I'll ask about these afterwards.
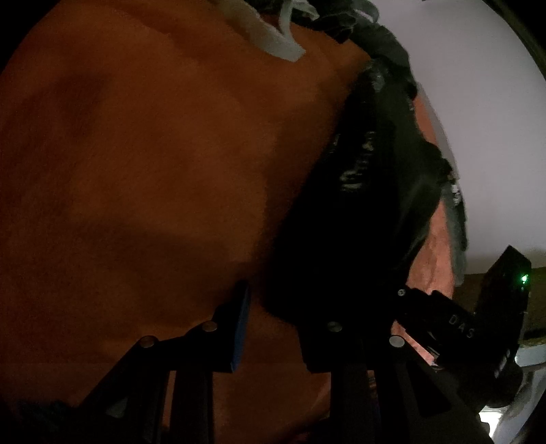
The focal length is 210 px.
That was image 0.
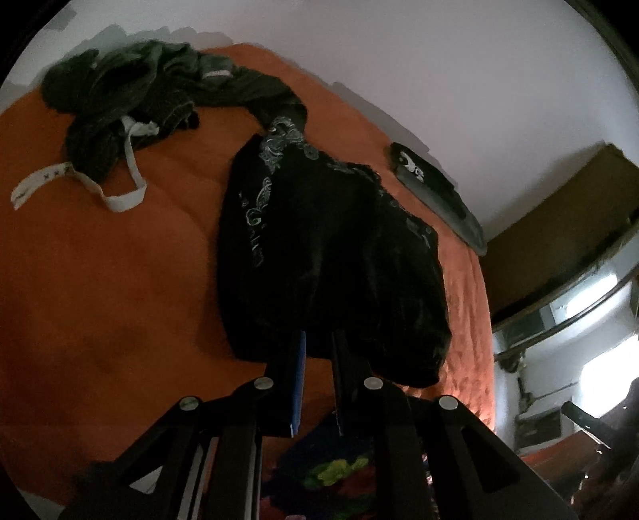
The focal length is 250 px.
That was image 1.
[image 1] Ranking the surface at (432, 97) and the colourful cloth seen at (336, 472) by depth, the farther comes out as the surface at (432, 97).
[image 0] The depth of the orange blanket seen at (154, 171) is 111 mm.
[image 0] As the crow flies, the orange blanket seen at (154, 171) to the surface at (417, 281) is 473 mm.
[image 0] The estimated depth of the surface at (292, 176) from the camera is 172 mm.
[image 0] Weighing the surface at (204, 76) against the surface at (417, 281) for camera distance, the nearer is the surface at (204, 76).
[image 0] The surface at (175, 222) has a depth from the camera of 117 mm.
